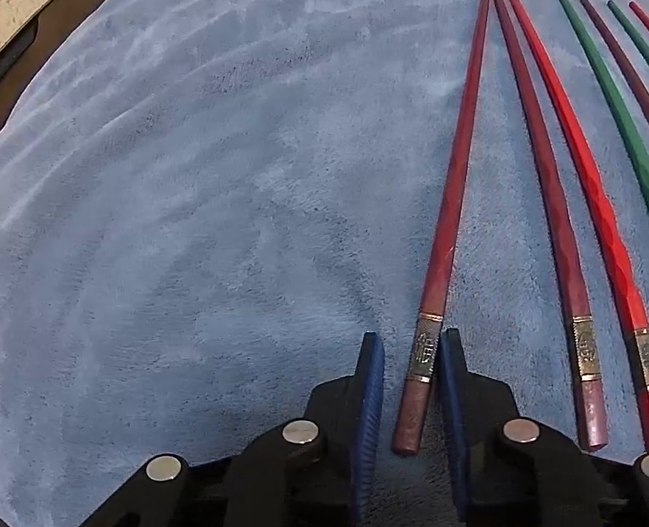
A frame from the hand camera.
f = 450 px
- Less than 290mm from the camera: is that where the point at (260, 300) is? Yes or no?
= yes
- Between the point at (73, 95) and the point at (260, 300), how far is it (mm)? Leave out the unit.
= 169
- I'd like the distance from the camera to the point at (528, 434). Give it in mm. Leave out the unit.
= 72
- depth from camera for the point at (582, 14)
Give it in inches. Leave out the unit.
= 7.7
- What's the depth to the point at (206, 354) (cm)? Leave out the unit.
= 13.3
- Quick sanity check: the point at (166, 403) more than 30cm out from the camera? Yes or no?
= no
